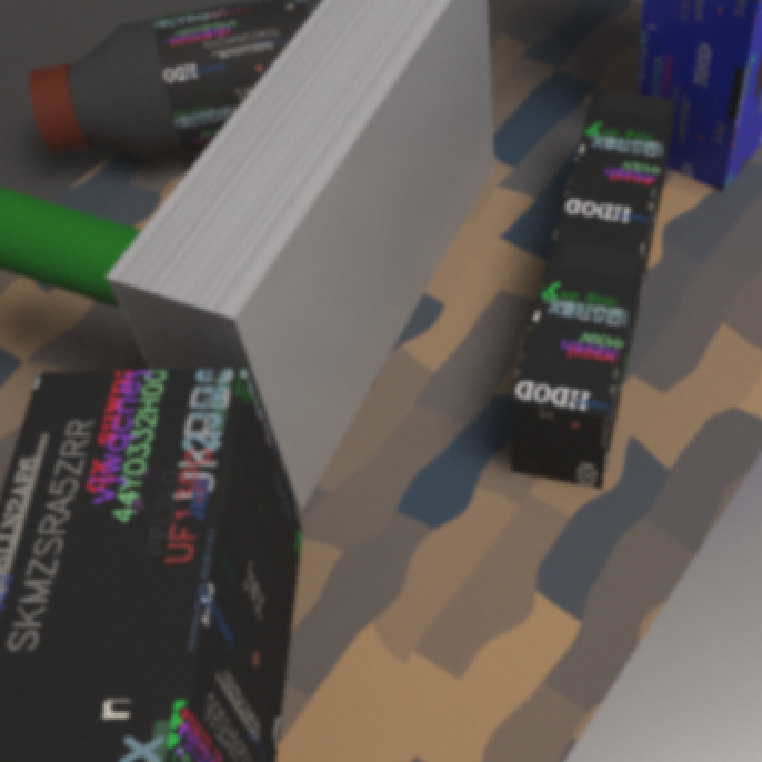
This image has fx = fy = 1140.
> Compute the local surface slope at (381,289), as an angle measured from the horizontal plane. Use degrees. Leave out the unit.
90
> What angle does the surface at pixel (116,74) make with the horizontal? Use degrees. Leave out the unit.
40
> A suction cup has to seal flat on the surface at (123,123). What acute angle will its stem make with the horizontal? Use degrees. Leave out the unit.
13
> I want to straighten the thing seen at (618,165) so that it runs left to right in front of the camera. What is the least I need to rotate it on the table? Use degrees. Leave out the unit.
73
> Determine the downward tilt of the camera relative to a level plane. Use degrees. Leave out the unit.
55
